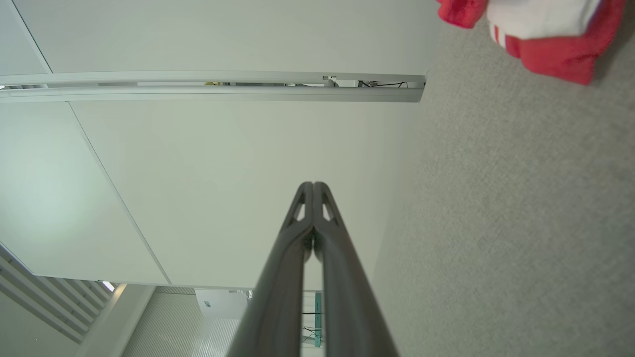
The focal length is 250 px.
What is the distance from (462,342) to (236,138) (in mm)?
721

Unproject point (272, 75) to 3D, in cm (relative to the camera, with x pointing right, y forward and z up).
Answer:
(-11.9, 65.0, 26.7)

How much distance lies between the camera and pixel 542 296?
5.51 inches

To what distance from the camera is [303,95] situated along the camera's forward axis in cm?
66.9

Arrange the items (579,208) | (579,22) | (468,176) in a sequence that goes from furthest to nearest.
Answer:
(468,176)
(579,208)
(579,22)

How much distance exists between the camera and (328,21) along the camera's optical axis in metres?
0.565

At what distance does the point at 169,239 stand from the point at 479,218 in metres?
1.228

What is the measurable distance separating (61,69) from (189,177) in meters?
0.477

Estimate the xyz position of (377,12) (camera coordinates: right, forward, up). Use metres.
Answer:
(0.139, 0.548, 0.371)

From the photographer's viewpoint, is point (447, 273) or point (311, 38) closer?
point (447, 273)

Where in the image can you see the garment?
(545, 34)

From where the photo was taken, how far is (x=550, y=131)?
0.449 ft

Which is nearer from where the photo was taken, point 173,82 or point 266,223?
point 173,82

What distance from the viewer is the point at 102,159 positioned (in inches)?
33.65

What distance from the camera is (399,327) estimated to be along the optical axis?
39.5cm

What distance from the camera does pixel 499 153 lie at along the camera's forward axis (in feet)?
0.589

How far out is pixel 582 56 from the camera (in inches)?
4.08

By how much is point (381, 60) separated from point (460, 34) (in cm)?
39.0
